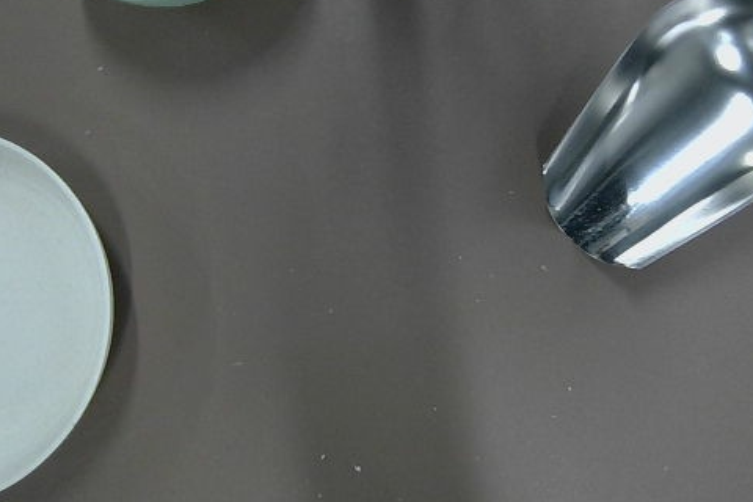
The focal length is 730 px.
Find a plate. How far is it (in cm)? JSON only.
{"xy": [29, 273], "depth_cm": 40.1}
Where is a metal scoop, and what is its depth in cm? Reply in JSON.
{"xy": [719, 102], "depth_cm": 35.1}
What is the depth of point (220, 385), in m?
0.39
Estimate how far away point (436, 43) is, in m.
0.39
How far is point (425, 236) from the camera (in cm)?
38.4
